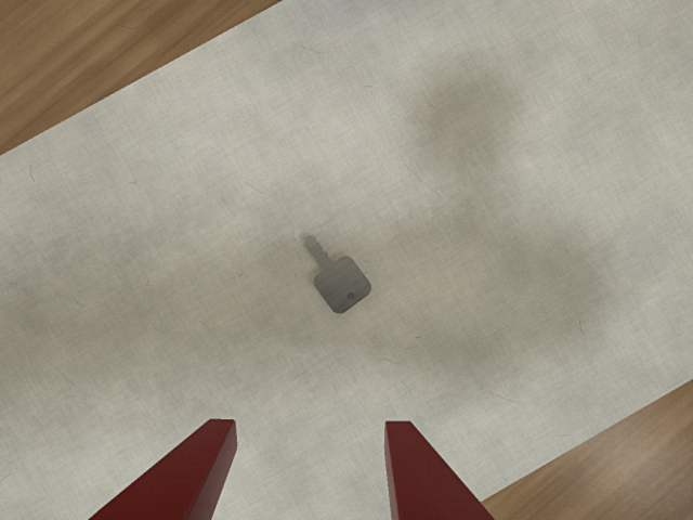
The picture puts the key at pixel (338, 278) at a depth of 20.2 cm.
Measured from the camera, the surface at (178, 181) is 20.4 cm away.
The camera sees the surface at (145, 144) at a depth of 20.4 cm.
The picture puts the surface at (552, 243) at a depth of 20.7 cm.
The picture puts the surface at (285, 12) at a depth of 20.6 cm.
